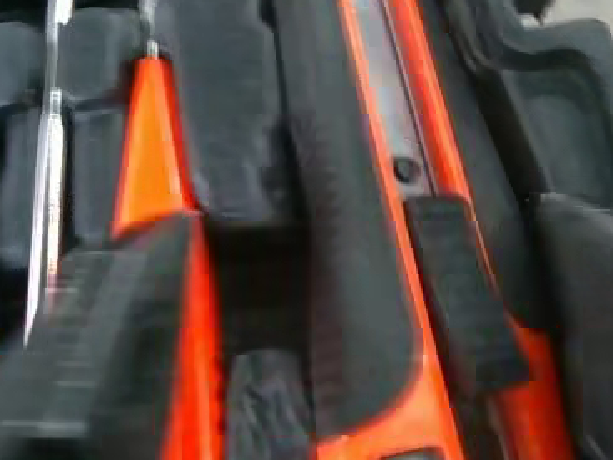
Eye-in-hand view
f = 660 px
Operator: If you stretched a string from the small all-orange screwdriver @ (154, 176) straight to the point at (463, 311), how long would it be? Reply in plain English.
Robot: roughly 0.054 m
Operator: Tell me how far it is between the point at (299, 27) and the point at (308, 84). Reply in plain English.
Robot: Close to 0.012 m.
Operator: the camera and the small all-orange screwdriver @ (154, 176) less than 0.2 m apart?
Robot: yes
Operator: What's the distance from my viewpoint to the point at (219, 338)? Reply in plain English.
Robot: About 0.102 m.
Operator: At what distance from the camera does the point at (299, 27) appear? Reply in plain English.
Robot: It's roughly 0.113 m from the lens.
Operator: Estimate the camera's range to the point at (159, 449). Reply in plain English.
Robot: Roughly 0.086 m.
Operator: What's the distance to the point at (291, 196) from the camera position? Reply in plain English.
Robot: About 0.106 m from the camera.
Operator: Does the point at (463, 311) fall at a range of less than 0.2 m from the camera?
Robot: yes
